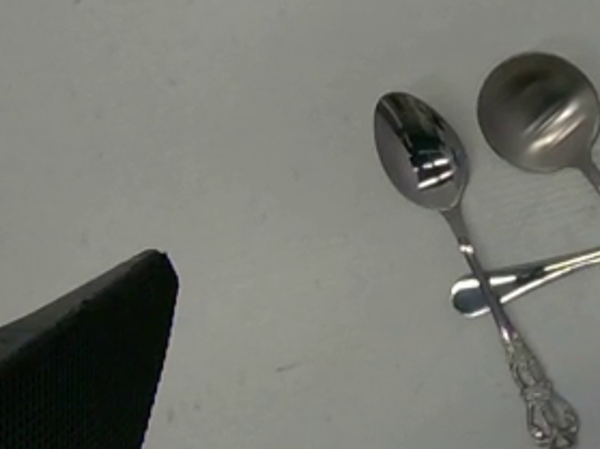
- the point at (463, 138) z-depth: 36 centimeters
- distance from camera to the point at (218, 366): 40 centimeters
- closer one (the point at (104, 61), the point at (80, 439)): The point at (80, 439)
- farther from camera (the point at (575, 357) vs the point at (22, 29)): The point at (22, 29)
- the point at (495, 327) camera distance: 35 centimeters
